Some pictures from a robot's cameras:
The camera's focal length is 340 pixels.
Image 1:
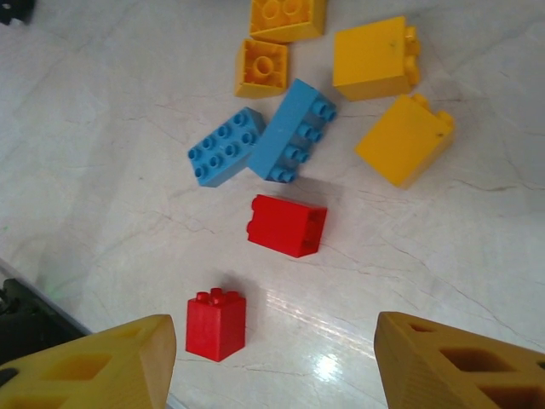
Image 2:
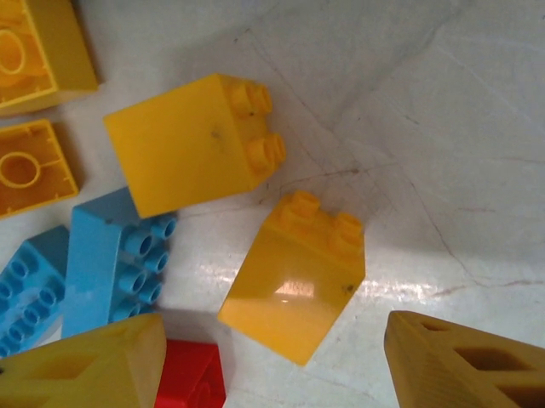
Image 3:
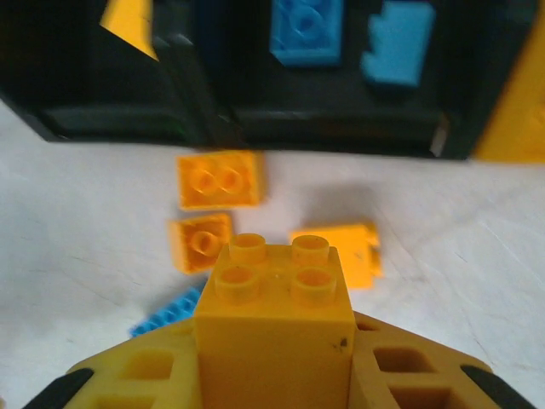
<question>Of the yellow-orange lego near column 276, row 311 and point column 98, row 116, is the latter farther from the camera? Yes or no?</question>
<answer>Yes.</answer>
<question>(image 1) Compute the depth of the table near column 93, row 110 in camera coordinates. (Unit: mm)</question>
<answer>365 mm.</answer>
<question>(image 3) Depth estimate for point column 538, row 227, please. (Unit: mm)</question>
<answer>166 mm.</answer>
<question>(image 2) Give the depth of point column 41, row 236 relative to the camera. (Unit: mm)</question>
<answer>142 mm.</answer>
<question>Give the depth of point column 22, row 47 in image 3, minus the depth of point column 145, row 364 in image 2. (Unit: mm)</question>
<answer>102 mm.</answer>
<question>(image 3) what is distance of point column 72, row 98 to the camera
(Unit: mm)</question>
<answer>213 mm.</answer>
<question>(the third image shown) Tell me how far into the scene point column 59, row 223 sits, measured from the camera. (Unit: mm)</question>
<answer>257 mm.</answer>
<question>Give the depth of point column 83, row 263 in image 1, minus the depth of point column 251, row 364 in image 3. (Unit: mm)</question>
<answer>301 mm.</answer>
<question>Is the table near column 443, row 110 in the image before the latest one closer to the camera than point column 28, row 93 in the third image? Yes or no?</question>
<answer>Yes.</answer>
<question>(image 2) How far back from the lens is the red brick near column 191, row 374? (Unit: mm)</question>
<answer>135 mm.</answer>
